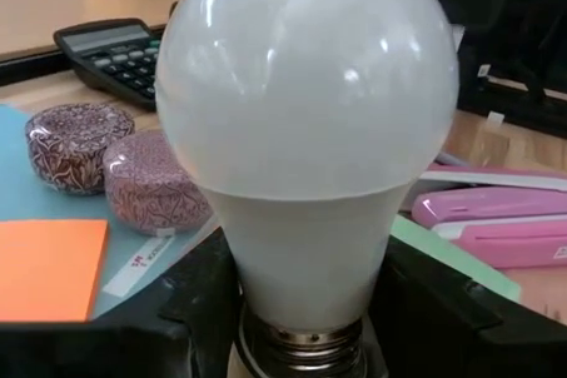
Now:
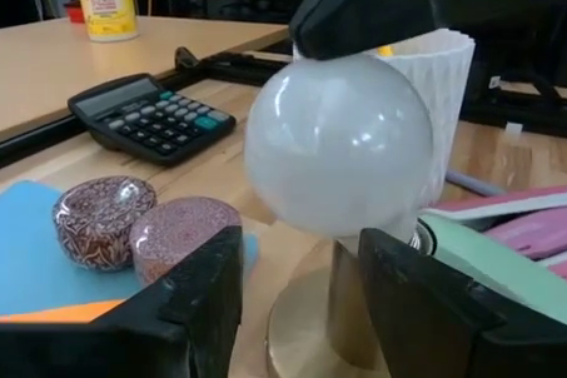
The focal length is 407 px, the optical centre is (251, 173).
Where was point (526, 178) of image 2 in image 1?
[501, 163]
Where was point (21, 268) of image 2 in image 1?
out of view
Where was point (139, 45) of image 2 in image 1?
out of view
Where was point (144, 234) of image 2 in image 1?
[118, 159]
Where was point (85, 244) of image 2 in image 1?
[56, 161]
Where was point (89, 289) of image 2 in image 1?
[57, 206]
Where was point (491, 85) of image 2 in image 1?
[479, 74]
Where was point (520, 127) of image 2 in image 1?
[501, 117]
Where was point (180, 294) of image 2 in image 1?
on the gripper
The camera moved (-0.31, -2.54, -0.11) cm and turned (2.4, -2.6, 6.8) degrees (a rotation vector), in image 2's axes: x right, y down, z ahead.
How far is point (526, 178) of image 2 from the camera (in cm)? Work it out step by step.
Match in image 1: (501, 163)
Lens distortion: small
Without the rotation = (501, 163) rotated by (-2.4, 2.6, -6.8) degrees = (525, 148)
Shift in y = 148 - 178 = -30 px
Pixels from centre = 148 - 173 = -25 px
Depth = (focal length × move down - pixels from centre × move ahead) / shift = (407 × (-2.54) - (-25) × (-0.11)) / (-30) = (-1033.78 - 2.75) / (-30) = -1036.53 / (-30) = 34.6 cm
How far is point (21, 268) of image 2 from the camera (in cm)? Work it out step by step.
Match in image 1: out of view, so can't triangulate
Depth ≈ 25.4 cm
